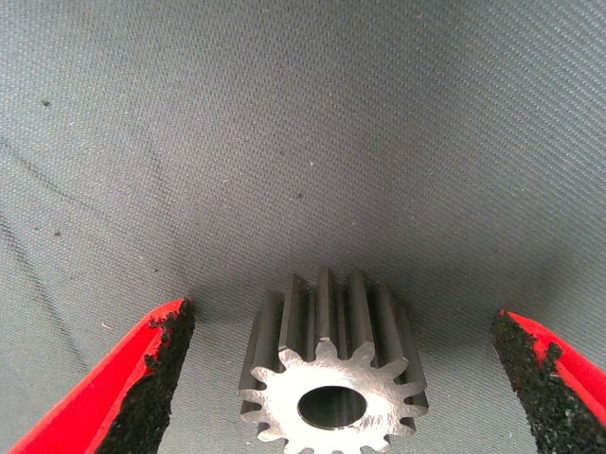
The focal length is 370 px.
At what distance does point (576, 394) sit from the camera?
0.065 meters

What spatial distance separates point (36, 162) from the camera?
3.12 inches

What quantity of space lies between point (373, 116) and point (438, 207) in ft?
0.084

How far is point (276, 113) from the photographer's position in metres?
0.073

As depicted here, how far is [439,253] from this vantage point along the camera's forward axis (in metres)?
0.088

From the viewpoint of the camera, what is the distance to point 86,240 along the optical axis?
89 mm

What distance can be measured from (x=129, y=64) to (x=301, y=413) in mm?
79

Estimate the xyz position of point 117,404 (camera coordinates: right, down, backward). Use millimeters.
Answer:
(-32, 29, -62)

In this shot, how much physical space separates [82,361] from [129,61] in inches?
3.54

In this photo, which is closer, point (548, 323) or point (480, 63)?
point (480, 63)

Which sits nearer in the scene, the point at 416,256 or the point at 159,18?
the point at 159,18

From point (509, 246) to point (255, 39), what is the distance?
72mm

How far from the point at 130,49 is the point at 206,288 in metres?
0.056

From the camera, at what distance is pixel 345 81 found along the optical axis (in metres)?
0.070

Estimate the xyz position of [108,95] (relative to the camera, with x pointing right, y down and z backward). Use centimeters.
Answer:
(-4.0, -2.7, -7.2)

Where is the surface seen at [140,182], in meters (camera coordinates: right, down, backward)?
(-0.037, -0.011, -0.081)

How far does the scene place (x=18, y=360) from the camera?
111 millimetres

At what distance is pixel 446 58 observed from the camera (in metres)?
0.068

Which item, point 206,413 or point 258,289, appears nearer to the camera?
point 258,289

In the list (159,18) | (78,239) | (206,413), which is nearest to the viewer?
(159,18)

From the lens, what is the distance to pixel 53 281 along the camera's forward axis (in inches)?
3.76

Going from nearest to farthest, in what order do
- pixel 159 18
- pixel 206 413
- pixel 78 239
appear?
pixel 159 18 → pixel 78 239 → pixel 206 413

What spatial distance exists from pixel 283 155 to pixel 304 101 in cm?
1.2
